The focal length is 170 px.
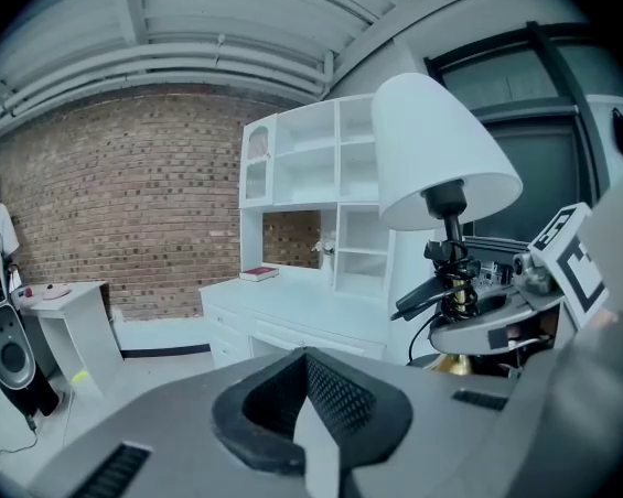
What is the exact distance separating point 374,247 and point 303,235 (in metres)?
0.765

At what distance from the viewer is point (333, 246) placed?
0.972 m

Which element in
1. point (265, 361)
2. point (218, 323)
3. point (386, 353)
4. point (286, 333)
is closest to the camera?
point (265, 361)

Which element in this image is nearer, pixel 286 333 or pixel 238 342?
pixel 286 333

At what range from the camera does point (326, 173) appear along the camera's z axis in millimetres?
1084

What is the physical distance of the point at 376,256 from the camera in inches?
43.35

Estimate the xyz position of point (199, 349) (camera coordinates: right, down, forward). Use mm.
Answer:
(-1011, 899, 1154)

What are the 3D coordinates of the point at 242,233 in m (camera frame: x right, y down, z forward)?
(-0.493, -0.119, 1.129)

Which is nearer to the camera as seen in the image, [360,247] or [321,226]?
[360,247]

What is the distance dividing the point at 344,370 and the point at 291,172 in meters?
1.250

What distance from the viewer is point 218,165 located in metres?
1.203

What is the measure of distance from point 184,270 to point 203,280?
0.577 feet

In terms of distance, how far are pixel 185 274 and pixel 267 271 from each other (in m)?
0.707

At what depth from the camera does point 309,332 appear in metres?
0.560

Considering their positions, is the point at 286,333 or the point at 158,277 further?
the point at 158,277

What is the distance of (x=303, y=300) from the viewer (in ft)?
2.623

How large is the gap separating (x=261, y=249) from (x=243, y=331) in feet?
2.486

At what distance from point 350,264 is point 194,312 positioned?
135.6cm

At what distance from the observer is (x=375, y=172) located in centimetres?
95.1

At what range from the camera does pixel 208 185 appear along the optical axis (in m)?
1.184

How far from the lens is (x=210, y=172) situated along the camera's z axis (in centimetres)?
117.4

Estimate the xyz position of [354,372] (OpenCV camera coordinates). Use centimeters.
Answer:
(2.1, 5.8, 6.6)

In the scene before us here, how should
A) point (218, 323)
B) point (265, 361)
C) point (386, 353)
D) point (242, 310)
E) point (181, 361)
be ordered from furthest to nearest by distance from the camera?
1. point (181, 361)
2. point (218, 323)
3. point (242, 310)
4. point (386, 353)
5. point (265, 361)
